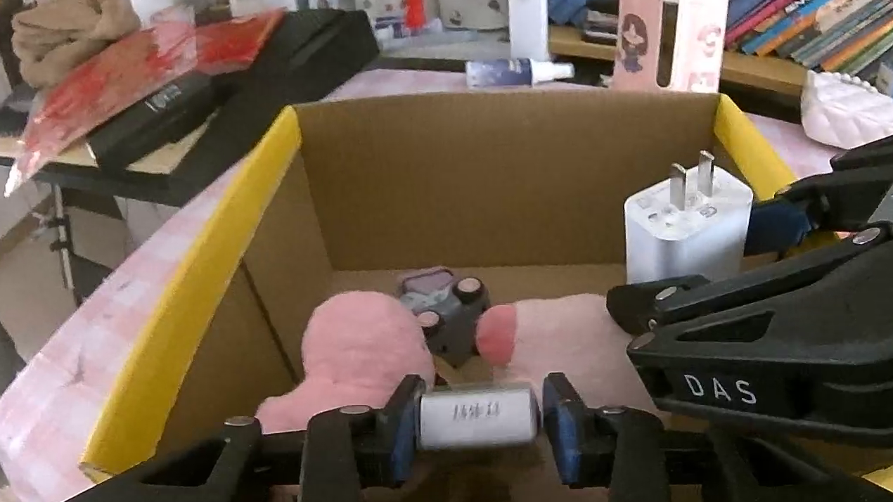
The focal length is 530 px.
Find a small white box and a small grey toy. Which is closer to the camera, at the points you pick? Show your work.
Small white box: pixel (474, 415), depth: about 12.5 cm
Small grey toy: pixel (446, 303), depth: about 24.6 cm
Depths: 12.5 < 24.6
Closer to the camera: small white box
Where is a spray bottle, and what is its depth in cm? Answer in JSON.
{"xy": [517, 72], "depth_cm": 53.0}
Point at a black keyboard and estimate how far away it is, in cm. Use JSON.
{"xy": [238, 84], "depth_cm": 51.2}
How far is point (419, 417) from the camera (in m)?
0.122
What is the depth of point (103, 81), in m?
0.592
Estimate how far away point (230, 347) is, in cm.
18.3
